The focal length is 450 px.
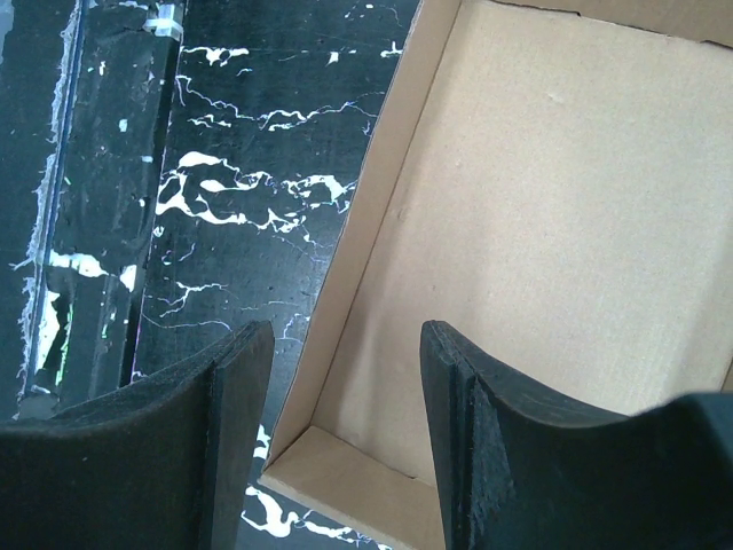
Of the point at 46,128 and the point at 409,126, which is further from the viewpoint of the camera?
the point at 46,128

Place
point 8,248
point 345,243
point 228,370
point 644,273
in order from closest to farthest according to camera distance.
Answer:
point 228,370, point 345,243, point 644,273, point 8,248

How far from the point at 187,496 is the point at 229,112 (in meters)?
0.229

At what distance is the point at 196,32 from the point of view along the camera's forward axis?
268 millimetres

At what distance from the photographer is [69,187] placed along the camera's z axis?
0.279 m

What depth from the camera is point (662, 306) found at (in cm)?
21.2

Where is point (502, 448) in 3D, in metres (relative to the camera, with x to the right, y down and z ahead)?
(0.023, 0.028, 0.075)

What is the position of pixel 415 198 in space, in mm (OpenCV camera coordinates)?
(25, -42, 237)

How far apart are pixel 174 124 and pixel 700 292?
29.5 cm

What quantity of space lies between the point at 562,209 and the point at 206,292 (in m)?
0.197

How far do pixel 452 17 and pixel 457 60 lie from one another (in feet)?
0.072

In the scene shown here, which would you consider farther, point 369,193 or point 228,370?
point 369,193

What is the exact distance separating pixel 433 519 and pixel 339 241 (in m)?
0.127

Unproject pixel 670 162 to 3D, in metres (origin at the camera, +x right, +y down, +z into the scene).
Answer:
(0.146, -0.056, 0.215)

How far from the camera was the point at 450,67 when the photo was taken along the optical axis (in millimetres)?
237

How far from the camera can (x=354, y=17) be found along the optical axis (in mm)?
250

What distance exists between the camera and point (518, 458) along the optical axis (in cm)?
6.9

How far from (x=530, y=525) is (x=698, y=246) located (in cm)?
20.3

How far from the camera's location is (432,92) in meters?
0.238

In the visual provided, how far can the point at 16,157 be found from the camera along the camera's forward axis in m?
0.285

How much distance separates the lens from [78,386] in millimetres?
271

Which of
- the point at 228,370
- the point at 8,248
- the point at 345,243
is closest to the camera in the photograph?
the point at 228,370

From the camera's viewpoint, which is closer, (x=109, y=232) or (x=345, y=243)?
(x=345, y=243)
